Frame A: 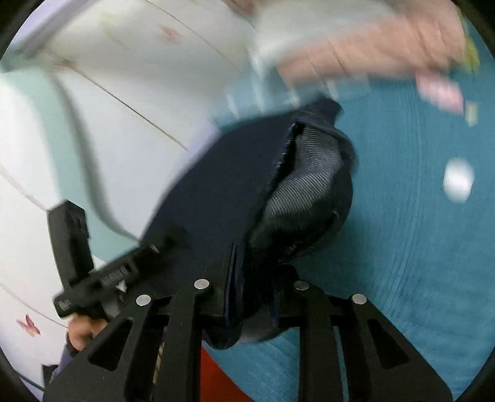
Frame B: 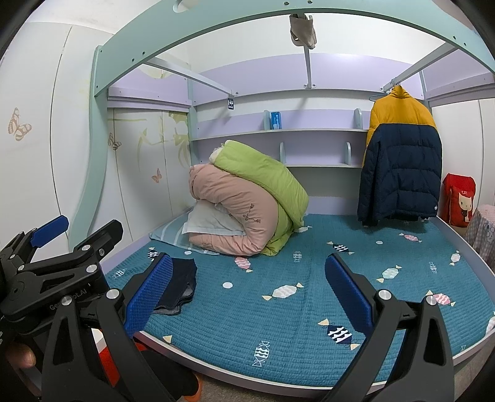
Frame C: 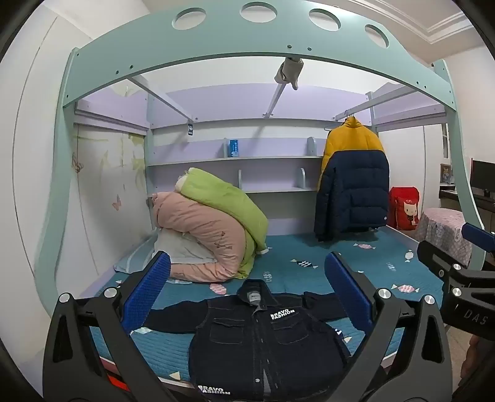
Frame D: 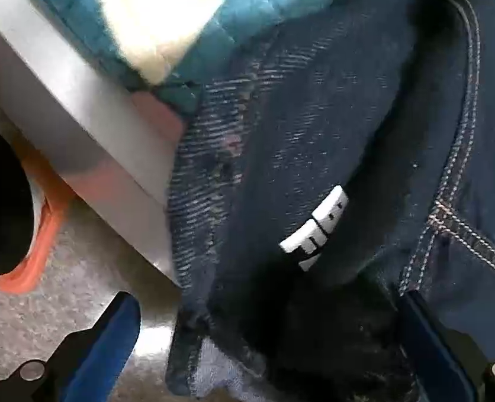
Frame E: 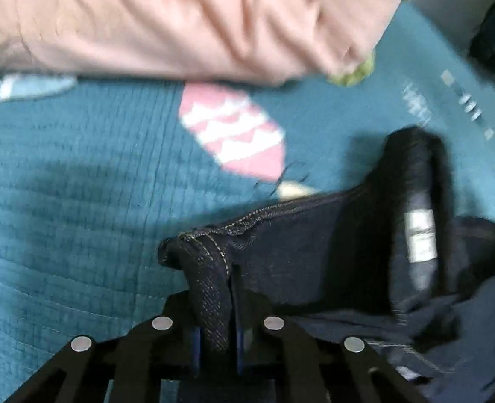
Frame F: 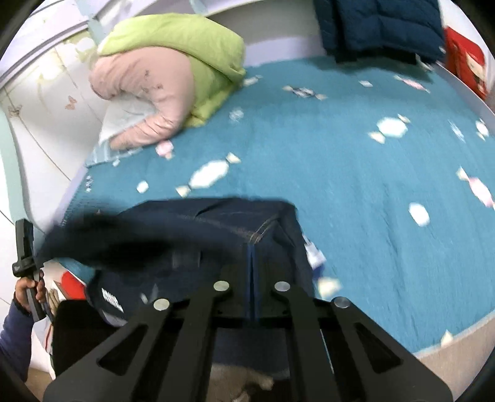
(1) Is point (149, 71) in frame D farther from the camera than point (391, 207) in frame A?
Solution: No
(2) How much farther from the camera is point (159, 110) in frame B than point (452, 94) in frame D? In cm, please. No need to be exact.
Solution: 97 cm
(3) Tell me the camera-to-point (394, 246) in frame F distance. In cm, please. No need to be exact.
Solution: About 22 cm
